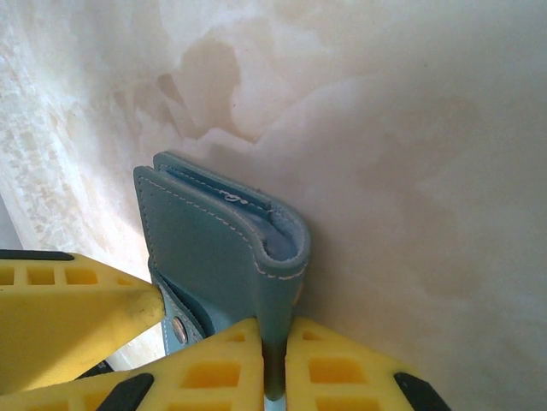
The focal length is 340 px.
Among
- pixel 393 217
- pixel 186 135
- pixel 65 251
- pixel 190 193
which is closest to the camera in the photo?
pixel 393 217

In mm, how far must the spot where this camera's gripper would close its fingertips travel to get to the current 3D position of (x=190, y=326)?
32

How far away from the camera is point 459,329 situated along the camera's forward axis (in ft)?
0.22

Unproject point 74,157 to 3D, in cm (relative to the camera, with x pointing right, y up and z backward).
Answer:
(-11.7, 3.0, -19.6)

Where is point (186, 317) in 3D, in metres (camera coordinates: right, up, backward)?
(-0.028, -0.035, -0.108)

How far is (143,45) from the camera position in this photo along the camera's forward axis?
10.9 centimetres

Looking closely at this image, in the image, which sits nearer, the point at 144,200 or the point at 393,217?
the point at 393,217

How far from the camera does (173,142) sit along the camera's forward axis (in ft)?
0.38

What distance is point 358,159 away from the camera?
70 mm

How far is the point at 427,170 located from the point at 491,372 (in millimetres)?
43

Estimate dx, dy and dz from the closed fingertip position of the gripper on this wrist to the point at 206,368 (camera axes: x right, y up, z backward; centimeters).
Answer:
(-1.5, 0.2, 2.3)

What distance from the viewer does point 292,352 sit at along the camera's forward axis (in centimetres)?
7.1

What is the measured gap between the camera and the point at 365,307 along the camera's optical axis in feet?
0.27

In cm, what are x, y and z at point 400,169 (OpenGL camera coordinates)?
(2.5, 0.8, -6.5)

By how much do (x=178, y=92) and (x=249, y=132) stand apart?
0.03 m

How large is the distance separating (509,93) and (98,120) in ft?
0.52

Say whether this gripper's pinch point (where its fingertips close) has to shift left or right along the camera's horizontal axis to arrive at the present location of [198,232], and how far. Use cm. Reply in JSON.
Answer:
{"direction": "left", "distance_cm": 2.1}

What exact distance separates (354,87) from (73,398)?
0.295 ft

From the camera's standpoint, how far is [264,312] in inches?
2.95

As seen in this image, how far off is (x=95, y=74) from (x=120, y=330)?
0.342 ft

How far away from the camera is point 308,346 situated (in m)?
0.07

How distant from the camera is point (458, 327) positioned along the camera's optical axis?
0.223ft

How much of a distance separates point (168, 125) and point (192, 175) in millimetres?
22

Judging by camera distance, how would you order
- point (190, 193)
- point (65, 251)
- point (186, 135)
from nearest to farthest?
point (190, 193), point (186, 135), point (65, 251)

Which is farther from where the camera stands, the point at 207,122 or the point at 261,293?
the point at 207,122

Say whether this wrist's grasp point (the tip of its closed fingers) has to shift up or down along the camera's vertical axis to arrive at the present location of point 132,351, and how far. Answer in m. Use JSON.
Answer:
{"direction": "down", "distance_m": 0.079}
